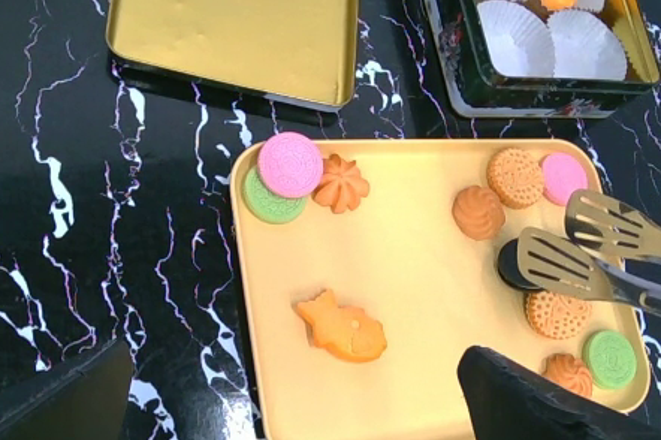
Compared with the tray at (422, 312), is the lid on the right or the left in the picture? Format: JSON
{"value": "left"}
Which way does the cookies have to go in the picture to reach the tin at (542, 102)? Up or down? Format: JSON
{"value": "up"}
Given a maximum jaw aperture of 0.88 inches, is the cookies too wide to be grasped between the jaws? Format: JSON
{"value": true}
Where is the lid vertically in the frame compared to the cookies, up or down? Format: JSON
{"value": "up"}
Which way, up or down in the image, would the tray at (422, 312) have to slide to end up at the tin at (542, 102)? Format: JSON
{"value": "up"}
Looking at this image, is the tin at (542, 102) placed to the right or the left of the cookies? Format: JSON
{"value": "right"}
